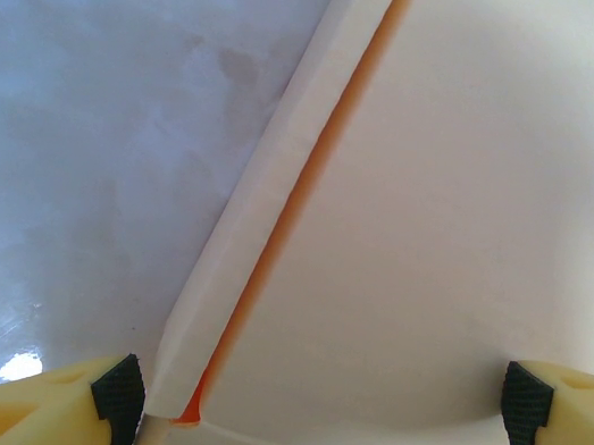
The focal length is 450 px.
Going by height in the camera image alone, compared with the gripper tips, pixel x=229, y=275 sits higher.
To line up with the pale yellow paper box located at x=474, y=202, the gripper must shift right.
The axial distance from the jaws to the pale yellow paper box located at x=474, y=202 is 2.1 cm.
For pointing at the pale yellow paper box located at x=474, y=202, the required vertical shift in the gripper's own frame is up.
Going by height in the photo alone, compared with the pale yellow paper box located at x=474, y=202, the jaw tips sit lower.
